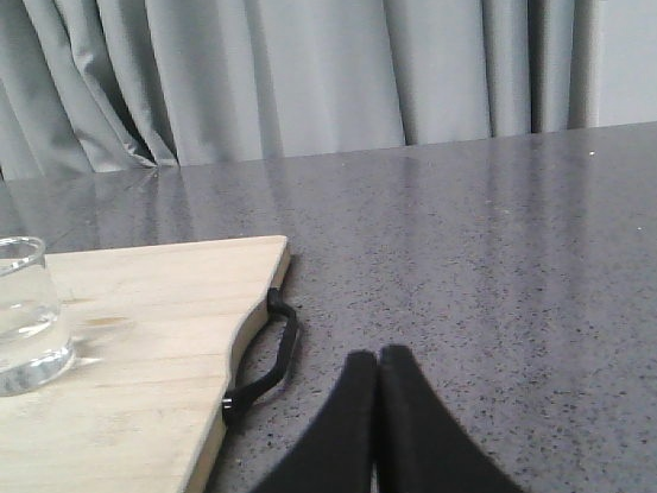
The black strap at pixel 239,399 stays put; if you carried the wooden board at pixel 109,447 there, would you move it right or left across the image?
right
do the fingertips overshoot the black strap at pixel 239,399 when the gripper goes 7 cm forward?
no
